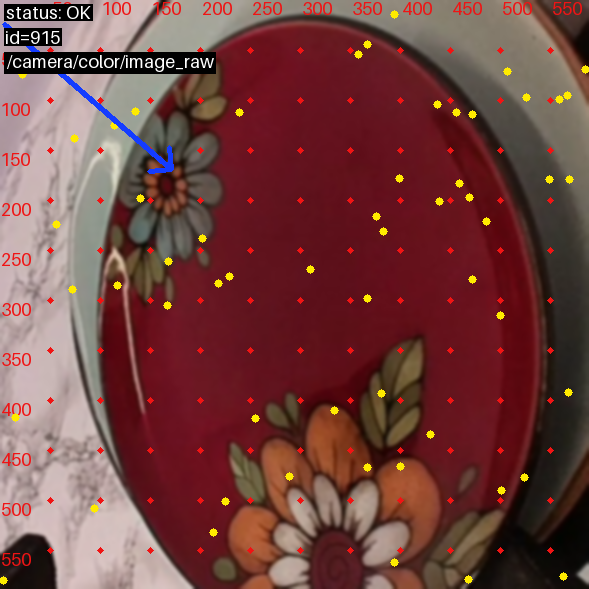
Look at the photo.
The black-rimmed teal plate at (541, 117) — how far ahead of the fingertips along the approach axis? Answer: 3.4 centimeters
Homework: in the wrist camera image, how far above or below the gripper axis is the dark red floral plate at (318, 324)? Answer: 2.3 centimeters up
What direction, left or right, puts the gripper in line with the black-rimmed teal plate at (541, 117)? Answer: right
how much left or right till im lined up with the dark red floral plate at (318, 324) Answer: 1.4 centimeters right
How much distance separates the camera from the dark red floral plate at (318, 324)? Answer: 12.9 centimeters
